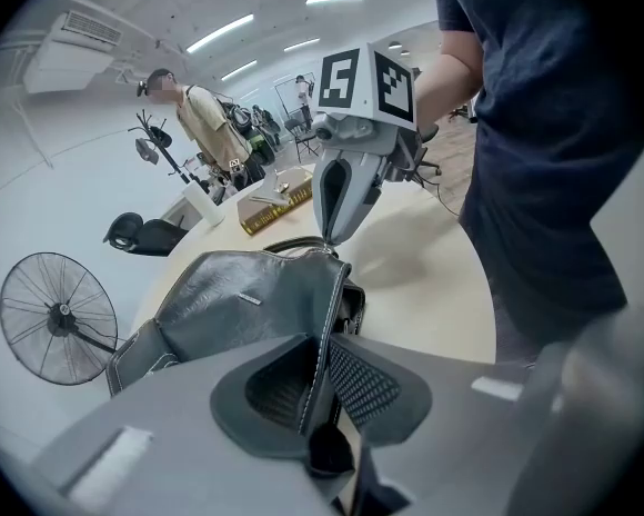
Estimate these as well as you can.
I need to know: is the point at column 378, row 357 nearer the camera than the point at column 225, row 209 is? (yes/no) Answer: yes
Of the point at column 307, row 161 and the point at column 164, row 201, is the latter farther from the camera? (yes/no) Answer: no
If you measured from the camera, would the point at column 386, row 217 or the point at column 432, row 344 be closer? Answer: point at column 432, row 344
From this vantage point, how far off is the point at column 331, row 108 in mm? A rough figure will do. Answer: 125
Distance, the point at column 432, row 344 to the point at column 307, row 161 in mm? A rough figure will do. Answer: 3040
